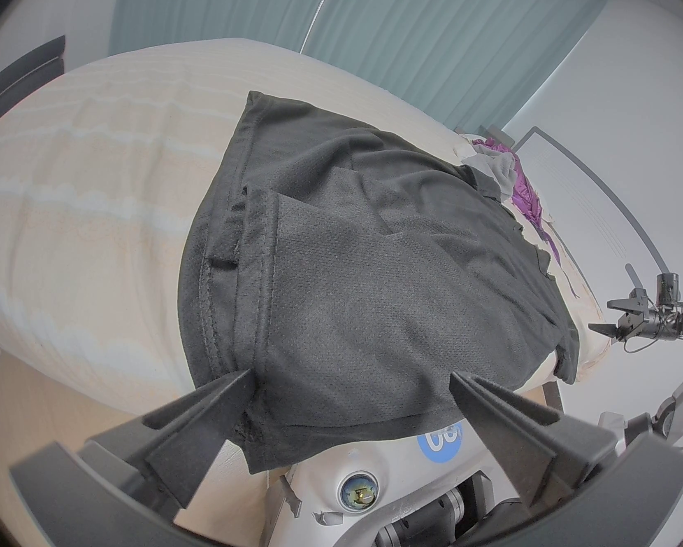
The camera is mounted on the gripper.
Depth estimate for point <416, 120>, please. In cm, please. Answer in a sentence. From the lens, point <416, 120> is about 63.9 cm away.
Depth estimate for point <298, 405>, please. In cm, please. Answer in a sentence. From the lens, point <298, 405> is about 8.4 cm away.
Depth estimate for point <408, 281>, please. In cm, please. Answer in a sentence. From the lens, point <408, 281> is about 12.1 cm away.
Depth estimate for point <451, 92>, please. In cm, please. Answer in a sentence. From the lens, point <451, 92> is about 117.4 cm away.
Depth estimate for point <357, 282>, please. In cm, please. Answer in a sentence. From the lens, point <357, 282> is about 11.0 cm away.
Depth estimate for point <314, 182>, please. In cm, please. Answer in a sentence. From the lens, point <314, 182> is about 14.9 cm away.
